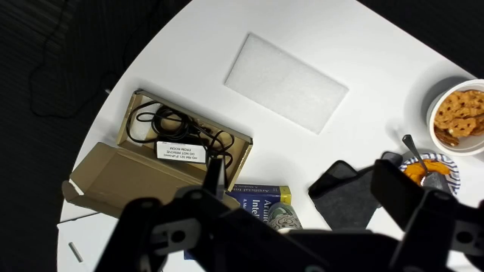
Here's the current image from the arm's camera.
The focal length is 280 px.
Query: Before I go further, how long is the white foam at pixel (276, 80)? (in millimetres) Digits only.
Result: 233
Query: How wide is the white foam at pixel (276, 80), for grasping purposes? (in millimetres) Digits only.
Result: 116
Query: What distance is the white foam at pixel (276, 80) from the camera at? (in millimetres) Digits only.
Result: 578
